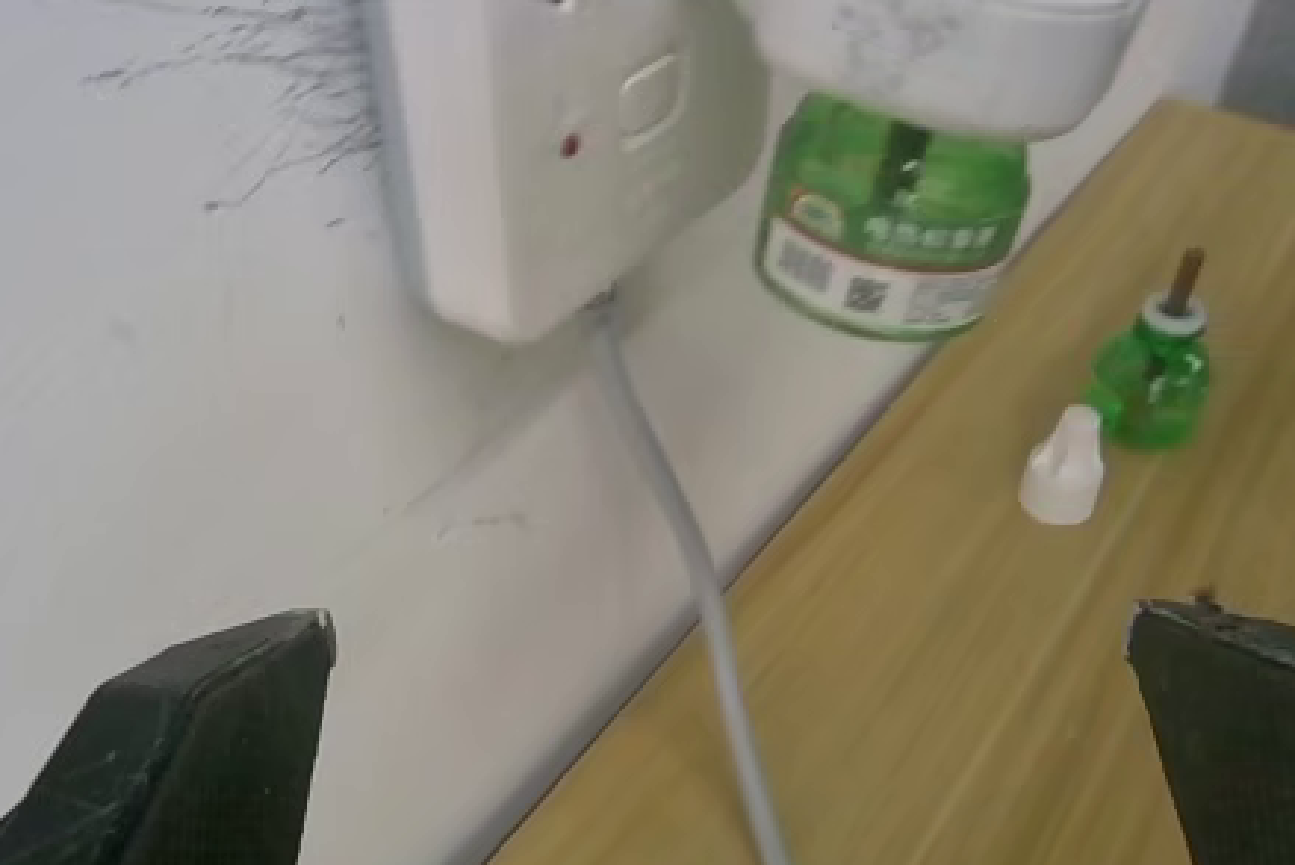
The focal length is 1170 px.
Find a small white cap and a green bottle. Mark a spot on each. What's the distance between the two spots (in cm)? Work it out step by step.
Small white cap: pixel (1060, 491), depth: about 40.5 cm
Green bottle: pixel (889, 216), depth: about 19.3 cm
Difference in the image plane: about 11.2 cm
Depth difference = 40.5 - 19.3 = 21.2 cm
Distance = sqrt(difference in the image plane^2 + depth difference^2) = sqrt(11.2^2 + 21.2^2) = 24.0 cm
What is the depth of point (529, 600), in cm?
30.2
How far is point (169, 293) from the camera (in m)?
0.18
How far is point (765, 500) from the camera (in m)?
0.40
